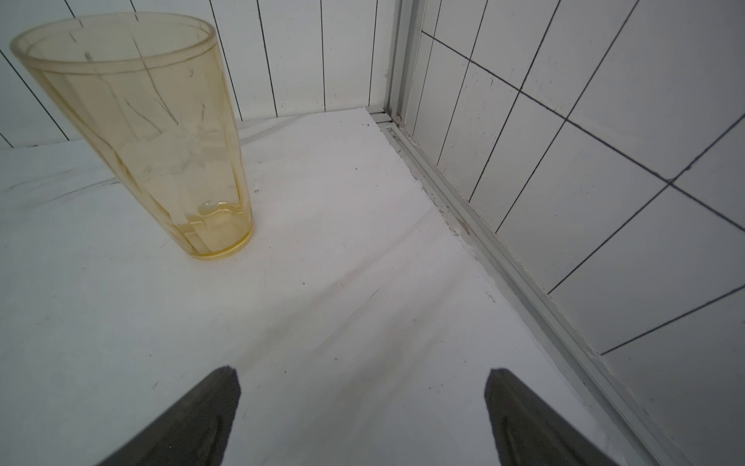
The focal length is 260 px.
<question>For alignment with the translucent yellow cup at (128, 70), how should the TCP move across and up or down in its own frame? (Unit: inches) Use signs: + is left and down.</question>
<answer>4.1, -3.8</answer>
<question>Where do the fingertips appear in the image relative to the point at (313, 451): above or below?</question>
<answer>above</answer>
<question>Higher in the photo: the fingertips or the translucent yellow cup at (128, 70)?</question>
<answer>the translucent yellow cup at (128, 70)</answer>
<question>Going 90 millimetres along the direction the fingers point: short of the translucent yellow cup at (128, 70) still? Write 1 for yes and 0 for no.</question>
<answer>0</answer>
